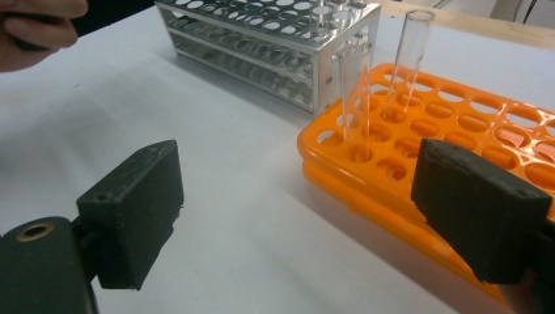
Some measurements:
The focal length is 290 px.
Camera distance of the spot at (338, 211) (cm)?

Roughly 21.1 centimeters

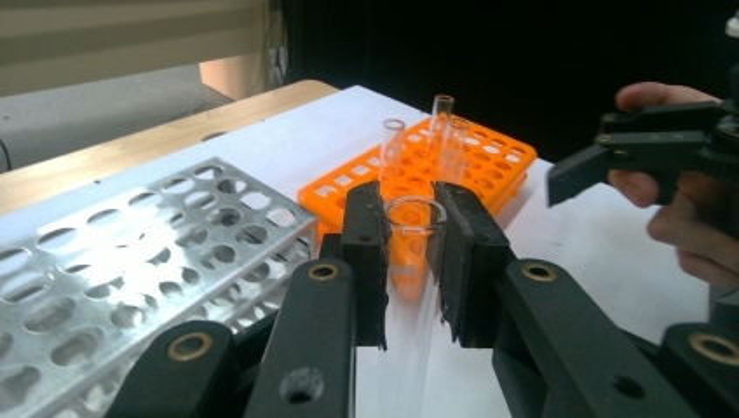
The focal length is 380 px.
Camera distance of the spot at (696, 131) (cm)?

Roughly 21.5 centimeters

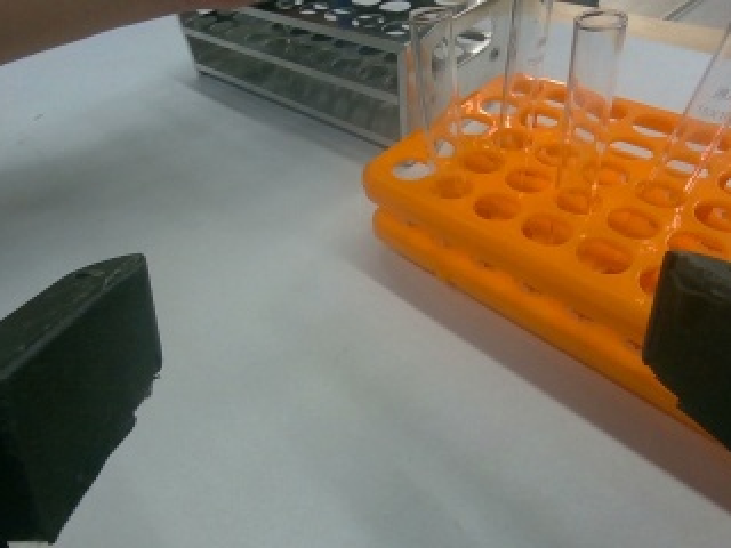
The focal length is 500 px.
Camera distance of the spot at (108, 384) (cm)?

Roughly 7.3 centimeters

